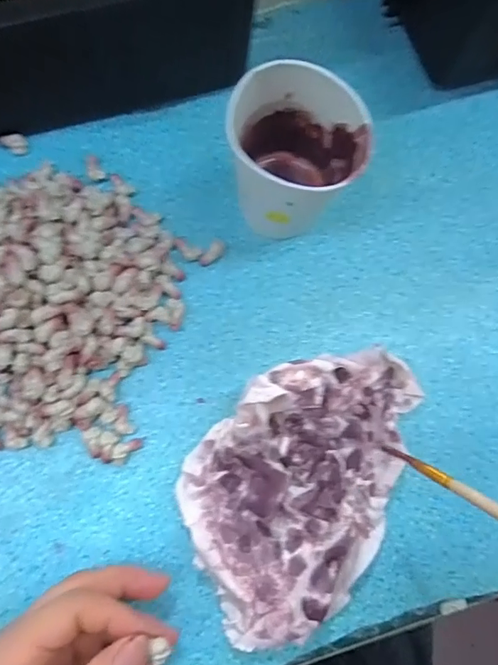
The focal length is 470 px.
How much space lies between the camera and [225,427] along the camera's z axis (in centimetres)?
27.8

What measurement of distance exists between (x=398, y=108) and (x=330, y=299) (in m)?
0.15

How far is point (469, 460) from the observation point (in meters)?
0.30

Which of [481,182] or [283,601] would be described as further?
[481,182]

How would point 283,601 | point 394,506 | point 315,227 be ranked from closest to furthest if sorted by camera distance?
point 283,601 → point 394,506 → point 315,227

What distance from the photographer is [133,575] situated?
25.0 centimetres

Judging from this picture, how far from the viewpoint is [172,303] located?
11.81 inches

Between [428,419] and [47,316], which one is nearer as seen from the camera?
[47,316]

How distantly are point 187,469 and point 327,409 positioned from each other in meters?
0.09

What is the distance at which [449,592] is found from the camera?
11.24 inches

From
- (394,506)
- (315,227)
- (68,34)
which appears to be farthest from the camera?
(68,34)

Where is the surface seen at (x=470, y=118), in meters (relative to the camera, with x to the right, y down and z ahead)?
(0.156, -0.150, 0.345)

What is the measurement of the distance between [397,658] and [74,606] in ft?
1.09

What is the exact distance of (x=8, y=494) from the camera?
275mm

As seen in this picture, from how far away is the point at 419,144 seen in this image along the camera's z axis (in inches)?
13.44

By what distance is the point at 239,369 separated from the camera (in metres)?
0.30

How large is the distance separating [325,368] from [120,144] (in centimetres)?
20.4

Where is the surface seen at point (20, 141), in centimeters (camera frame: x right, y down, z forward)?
(-14.9, -12.4, 31.2)

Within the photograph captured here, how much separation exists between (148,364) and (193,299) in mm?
51

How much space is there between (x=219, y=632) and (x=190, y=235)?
246mm

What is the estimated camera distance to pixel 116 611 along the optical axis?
0.22 meters

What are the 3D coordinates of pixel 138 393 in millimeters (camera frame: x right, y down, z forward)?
(-70, 39, 295)
